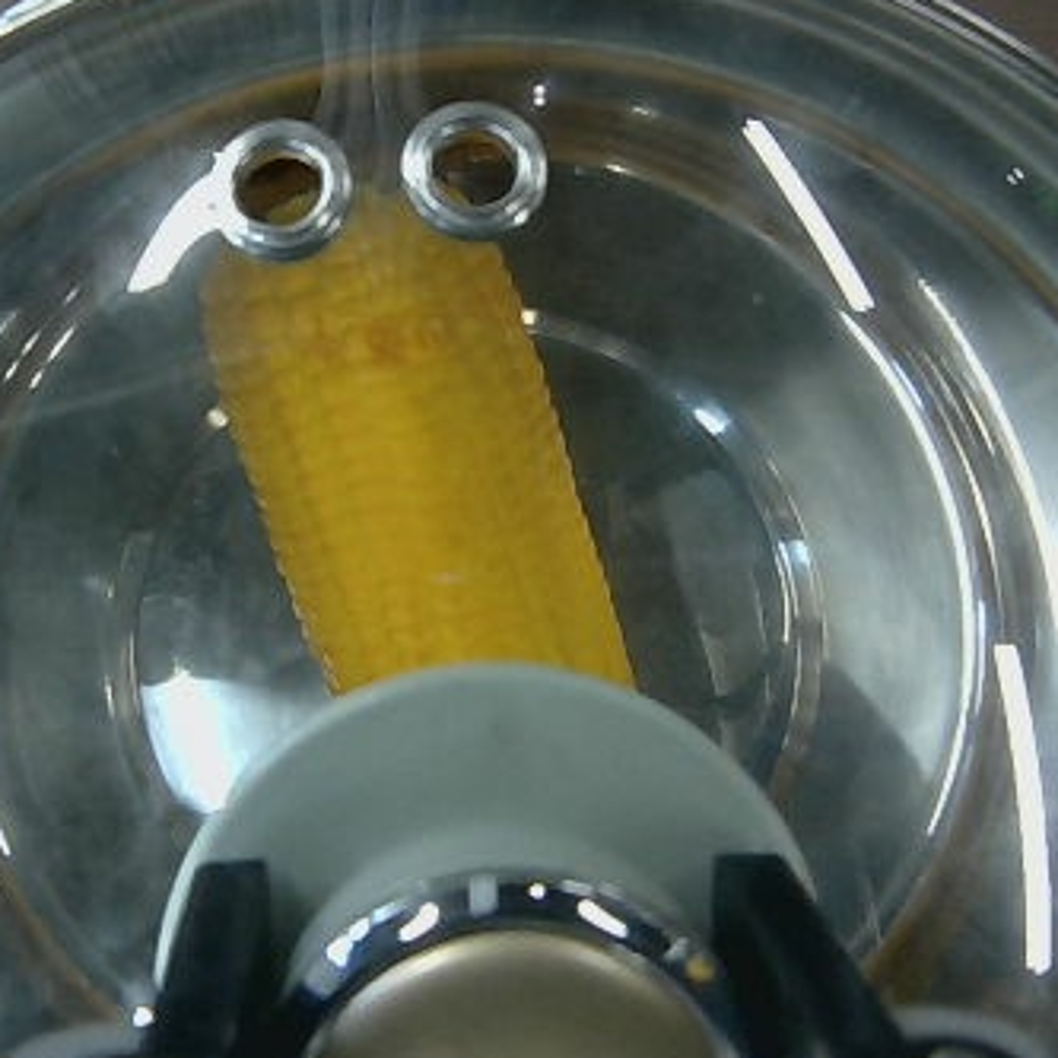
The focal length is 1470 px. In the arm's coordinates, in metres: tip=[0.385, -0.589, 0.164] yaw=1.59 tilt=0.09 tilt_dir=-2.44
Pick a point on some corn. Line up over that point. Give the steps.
Corn: pixel (382, 392)
Spot straight below the gripper: (490, 936)
Error right in the picture: about -0.014 m
Error up in the picture: about 0.058 m
Picture right, in the arm's axes = (cos(yaw), sin(yaw)) = (cos(1.59), sin(1.59)) = (-0.019, 1.000)
Picture up, in the arm's axes = (-sin(yaw), cos(yaw)) = (-1.000, -0.019)
Move = error right * picture right + error up * picture up = -0.014 * (-0.019, 1.000) + 0.058 * (-1.000, -0.019) = (-0.058, -0.015) m
Target = tip + move = (0.385, -0.589) + (-0.058, -0.015) = (0.327, -0.604) m
Distance to move = sqrt((-0.058)^2 + (-0.015)^2) = 0.060 m
Lined up already (within 0.02 m)? 0.060 >= 0.02, so no
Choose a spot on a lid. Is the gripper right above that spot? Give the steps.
Lid: pixel (976, 506)
Spot straight below the gripper: (490, 936)
Error right in the picture: about 0.080 m
Error up in the picture: about 0.037 m
Picture right, in the arm's axes = (cos(yaw), sin(yaw)) = (cos(1.59), sin(1.59)) = (-0.019, 1.000)
Picture up, in the arm's axes = (-sin(yaw), cos(yaw)) = (-1.000, -0.019)
Move = error right * picture right + error up * picture up = 0.080 * (-0.019, 1.000) + 0.037 * (-1.000, -0.019) = (-0.039, 0.079) m
Target = tip + move = (0.385, -0.589) + (-0.039, 0.079) = (0.346, -0.510) m
Distance to move = sqrt((-0.039)^2 + 0.079^2) = 0.088 m
Lined up (within 0.02 m)? 0.088 >= 0.02, so no
